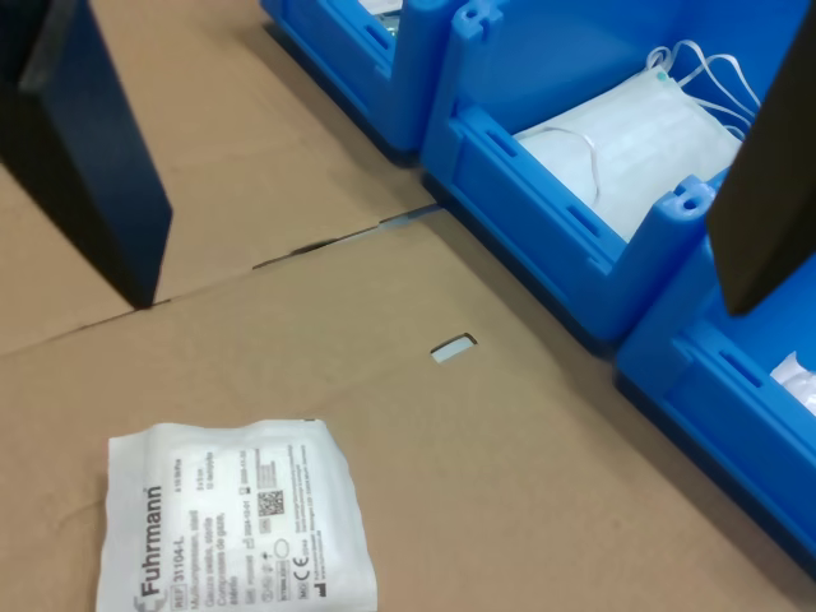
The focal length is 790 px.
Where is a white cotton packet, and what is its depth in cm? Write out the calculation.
Pixel: (239, 522)
Edges: (106, 515), (361, 515)
Size in pixels = 361 - 106 = 255 px
True size ~ 8.3 cm
Depth = focal length * true size / size in pixels = 790 * 8.3 / 255 = 25.7 cm
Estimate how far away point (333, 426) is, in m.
0.33
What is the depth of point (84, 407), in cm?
29.9
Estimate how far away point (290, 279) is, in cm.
37.2
